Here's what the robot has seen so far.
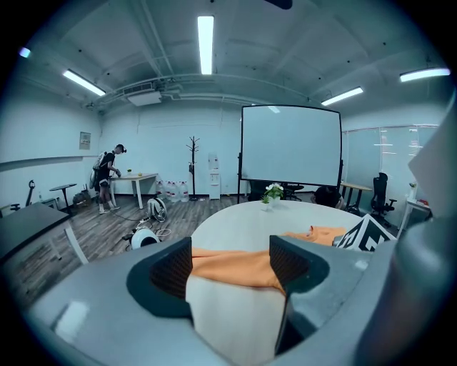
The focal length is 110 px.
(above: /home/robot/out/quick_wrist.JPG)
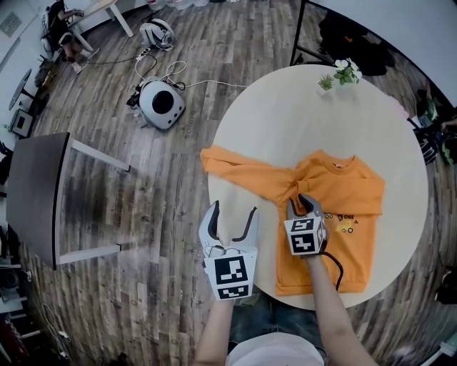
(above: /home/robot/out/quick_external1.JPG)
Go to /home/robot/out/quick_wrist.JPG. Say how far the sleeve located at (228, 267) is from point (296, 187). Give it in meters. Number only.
3.22

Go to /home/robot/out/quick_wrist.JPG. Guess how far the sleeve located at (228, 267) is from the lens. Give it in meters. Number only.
0.23

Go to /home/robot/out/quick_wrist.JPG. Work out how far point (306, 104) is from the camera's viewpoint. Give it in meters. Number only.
2.81

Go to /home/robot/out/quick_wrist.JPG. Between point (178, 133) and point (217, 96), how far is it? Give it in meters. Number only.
1.44

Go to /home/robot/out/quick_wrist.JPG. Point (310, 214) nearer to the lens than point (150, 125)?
yes

